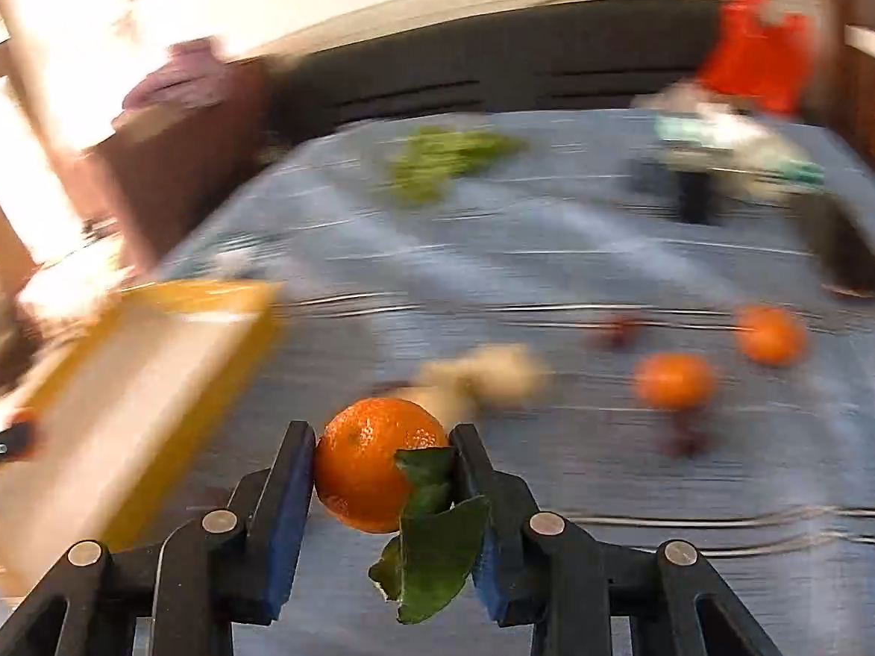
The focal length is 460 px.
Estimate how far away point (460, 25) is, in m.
1.302
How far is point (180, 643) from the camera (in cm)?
4.7
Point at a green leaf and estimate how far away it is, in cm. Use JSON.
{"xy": [440, 546], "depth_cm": 8.0}
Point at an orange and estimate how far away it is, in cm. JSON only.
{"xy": [361, 486], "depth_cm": 9.9}
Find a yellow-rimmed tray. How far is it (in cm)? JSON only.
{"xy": [142, 392], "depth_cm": 38.6}
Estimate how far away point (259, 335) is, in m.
0.358
